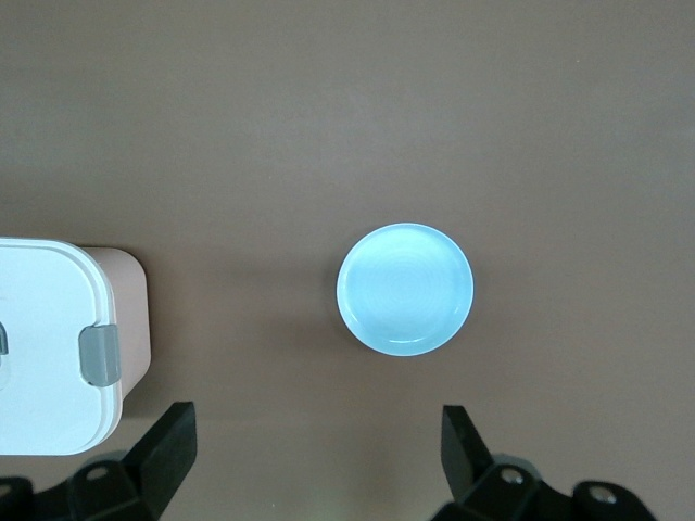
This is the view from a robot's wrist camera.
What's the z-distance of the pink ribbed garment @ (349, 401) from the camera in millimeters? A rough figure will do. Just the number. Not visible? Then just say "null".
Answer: null
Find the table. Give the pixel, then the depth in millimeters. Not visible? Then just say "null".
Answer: (314, 418), 616mm
